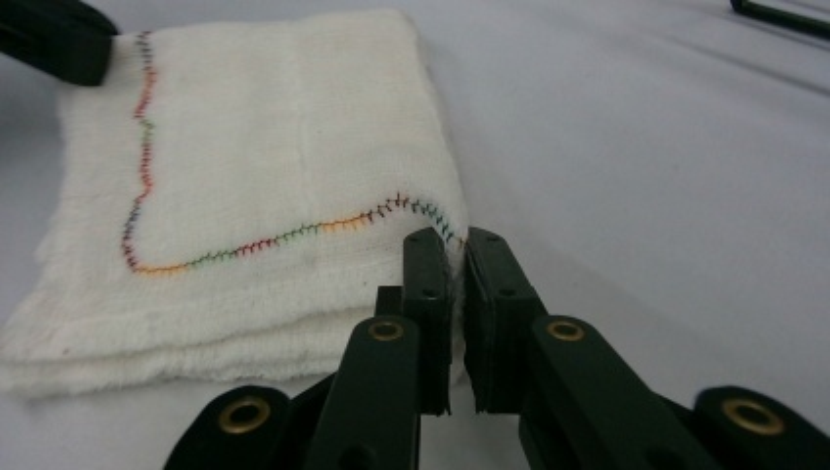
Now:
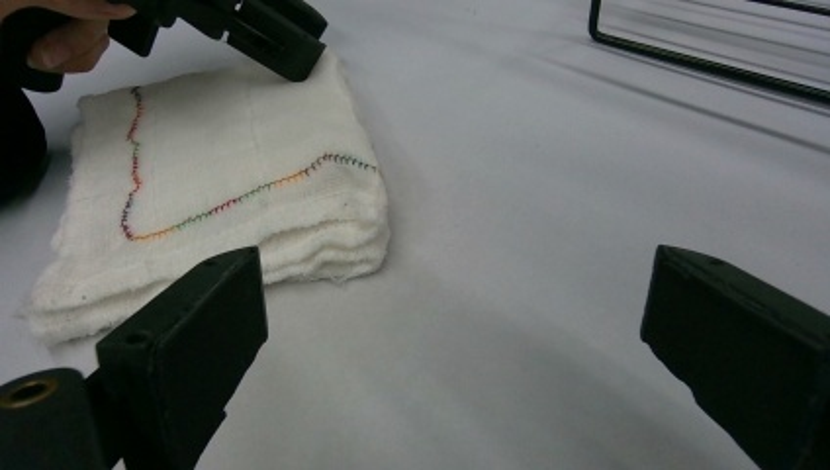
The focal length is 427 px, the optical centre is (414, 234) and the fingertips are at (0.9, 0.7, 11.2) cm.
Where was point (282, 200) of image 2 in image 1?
[335, 257]
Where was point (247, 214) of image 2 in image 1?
[286, 268]
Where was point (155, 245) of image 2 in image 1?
[163, 287]
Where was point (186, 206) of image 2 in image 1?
[206, 236]
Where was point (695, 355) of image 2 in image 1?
out of view
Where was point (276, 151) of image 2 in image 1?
[329, 175]
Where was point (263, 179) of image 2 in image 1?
[308, 215]
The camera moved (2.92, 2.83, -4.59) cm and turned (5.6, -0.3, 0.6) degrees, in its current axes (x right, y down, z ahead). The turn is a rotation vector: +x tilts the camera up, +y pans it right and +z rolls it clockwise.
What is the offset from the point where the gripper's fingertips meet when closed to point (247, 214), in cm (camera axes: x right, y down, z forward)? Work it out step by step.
Match in image 1: (286, 268)
Lens distortion: small
Corrected for the turn = (286, 268) rotated by (-5.6, 0.3, -0.6) degrees = (287, 312)
Disparity in y = 312 - 214 = 98 px
Pixels from centre = 312 - 234 = 78 px
Depth = (focal length × move down - pixels from centre × move ahead) / disparity = (427 × 2.83 - 78 × (-4.59)) / 98 = (1208.41 - (-358.02)) / 98 = 1566.43 / 98 = 16.0 cm
Right of the camera = (x - centre x) × depth / focal length = (247 - 414) × 16.0 / 427 = -6.3 cm
Down from the camera = (y - centre y) × depth / focal length = (214 - 234) × 16.0 / 427 = -0.7 cm
From the fingertips = (right, down, depth) - fingertips = (-6.3, -0.7, 16.0) - (0.9, 0.7, 11.2) = (-7.2, -1.4, 4.8) cm
Between the fingers? no
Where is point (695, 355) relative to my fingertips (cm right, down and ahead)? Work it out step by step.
Match in image 1: out of view, so can't triangulate
Depth by eye ≈ 8.0 cm
Right of the camera = (x - centre x) × depth / focal length = (695 - 414) × 8.0 / 427 = 5.3 cm
Down from the camera = (y - centre y) × depth / focal length = (355 - 234) × 8.0 / 427 = 2.3 cm
From the fingertips = (right, down, depth) - fingertips = (5.3, 2.3, 8.0) - (0.9, 0.7, 11.2) = (4.4, 1.6, -3.2) cm
Between the fingers? maybe
